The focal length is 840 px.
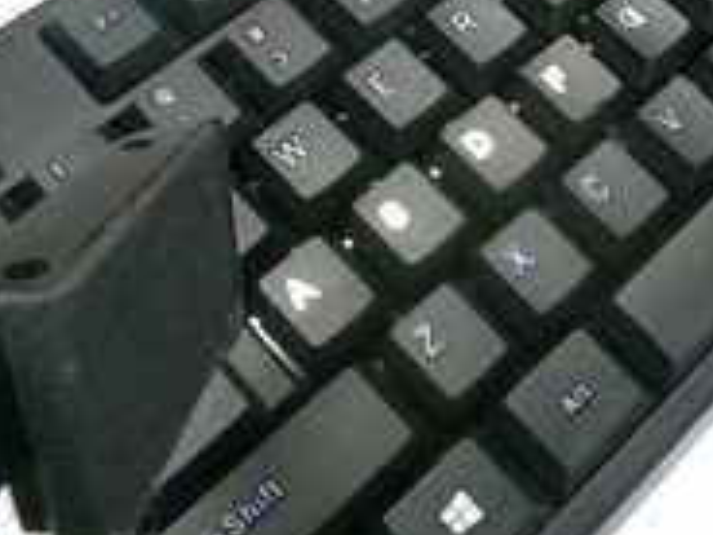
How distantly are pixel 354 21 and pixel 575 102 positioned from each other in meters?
0.041

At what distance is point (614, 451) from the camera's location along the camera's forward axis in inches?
4.85

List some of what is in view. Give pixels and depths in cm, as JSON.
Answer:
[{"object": "keyboard", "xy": [486, 153], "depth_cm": 13.6}]

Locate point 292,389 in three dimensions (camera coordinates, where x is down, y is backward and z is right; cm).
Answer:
(1.8, -12.7, -0.9)

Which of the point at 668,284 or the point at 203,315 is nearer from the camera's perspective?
the point at 203,315

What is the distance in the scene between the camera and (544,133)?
0.142m

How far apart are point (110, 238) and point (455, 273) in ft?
0.215

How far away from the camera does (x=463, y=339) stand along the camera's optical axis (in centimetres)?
12.7

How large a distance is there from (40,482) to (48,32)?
9.6 cm

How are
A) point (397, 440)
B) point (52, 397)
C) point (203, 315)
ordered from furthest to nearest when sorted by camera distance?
1. point (397, 440)
2. point (203, 315)
3. point (52, 397)

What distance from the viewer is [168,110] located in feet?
0.464

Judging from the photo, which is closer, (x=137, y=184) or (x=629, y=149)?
(x=137, y=184)

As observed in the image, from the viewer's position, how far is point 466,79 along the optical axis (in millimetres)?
144

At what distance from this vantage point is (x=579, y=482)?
12.2 centimetres

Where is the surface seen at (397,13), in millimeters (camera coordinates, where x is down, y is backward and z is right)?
(-45, -147, 8)

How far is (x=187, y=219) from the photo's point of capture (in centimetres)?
9.7

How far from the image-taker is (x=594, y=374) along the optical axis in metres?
0.124

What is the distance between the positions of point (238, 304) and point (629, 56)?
8.2 cm
